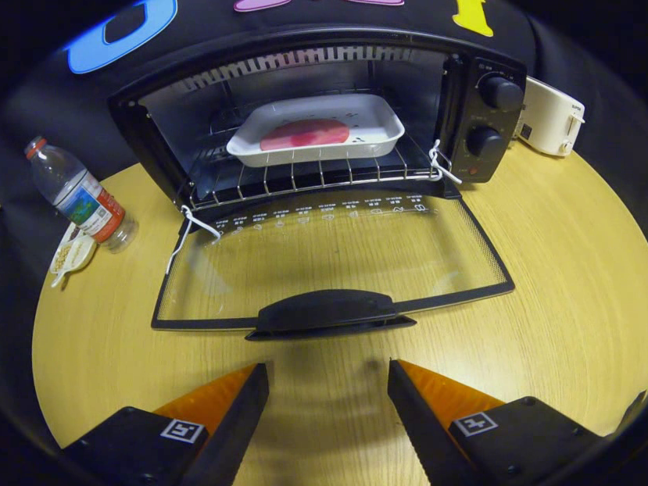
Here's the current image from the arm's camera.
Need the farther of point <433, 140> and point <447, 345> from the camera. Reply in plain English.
When point <433, 140> and point <447, 345> are compared by camera distance, the farther is point <433, 140>.
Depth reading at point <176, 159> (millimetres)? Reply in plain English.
The depth of point <176, 159> is 193 mm.
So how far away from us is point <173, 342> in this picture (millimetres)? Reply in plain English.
The z-distance from the camera to point <173, 342> is 190 mm.
